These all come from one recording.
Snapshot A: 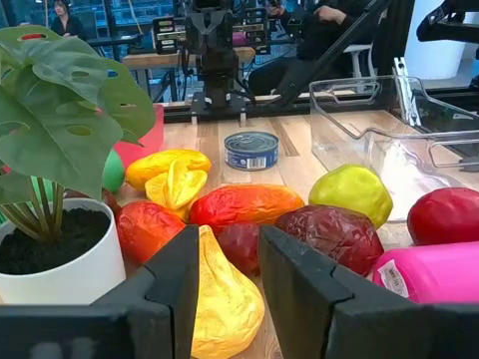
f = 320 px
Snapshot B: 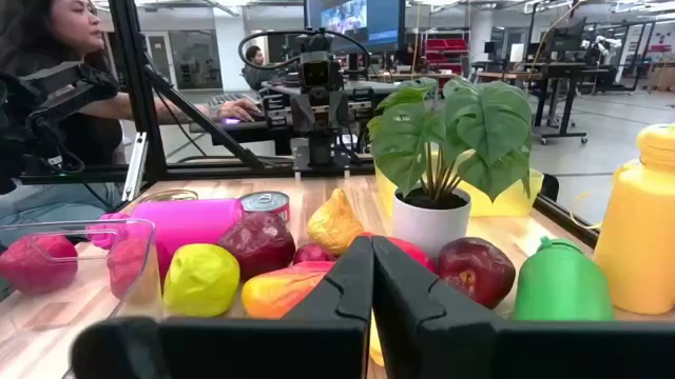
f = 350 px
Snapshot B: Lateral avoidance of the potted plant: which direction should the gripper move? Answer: left
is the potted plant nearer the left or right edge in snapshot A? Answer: left
